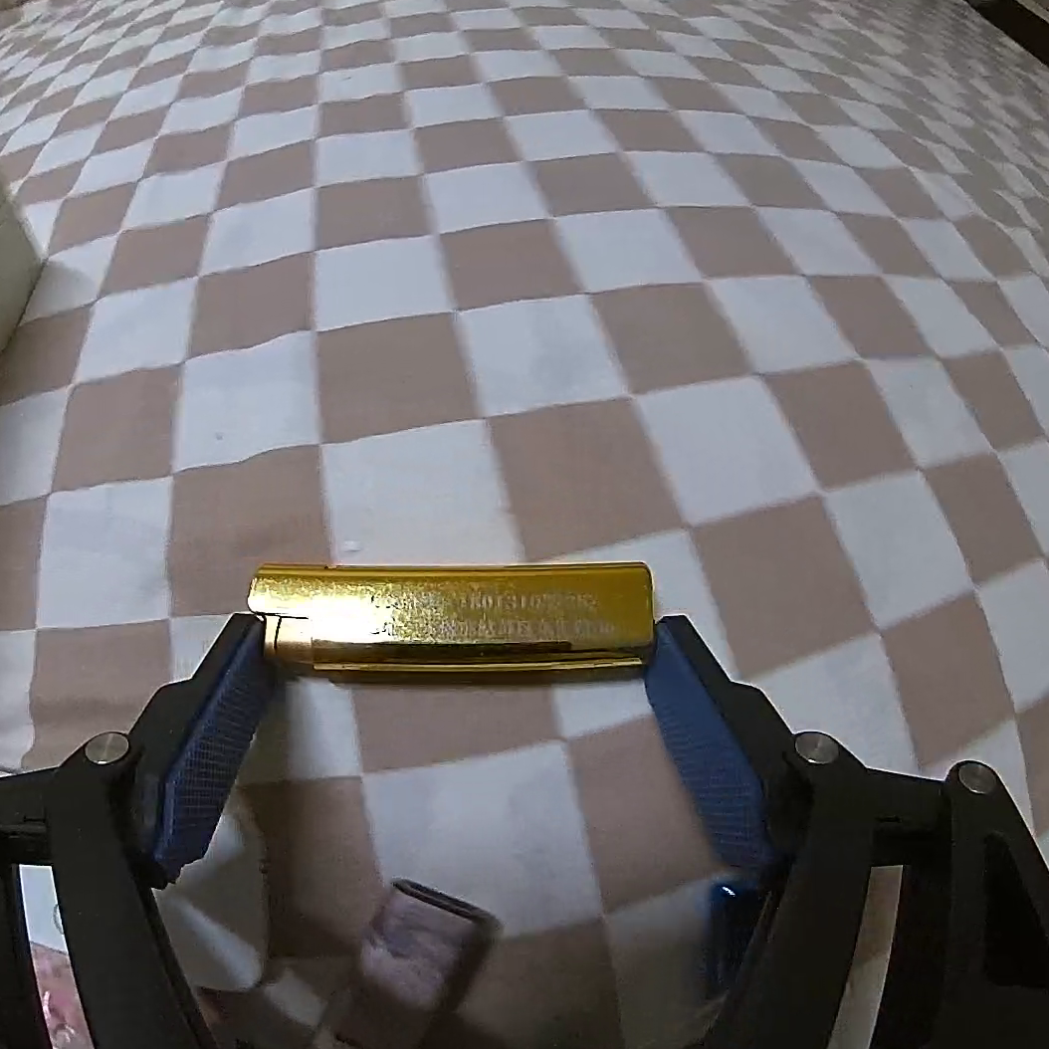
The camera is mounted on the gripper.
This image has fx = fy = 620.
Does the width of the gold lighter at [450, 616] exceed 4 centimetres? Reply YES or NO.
NO.
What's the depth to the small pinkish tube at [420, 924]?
9.7 centimetres.
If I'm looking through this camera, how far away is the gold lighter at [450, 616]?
11.8 centimetres.
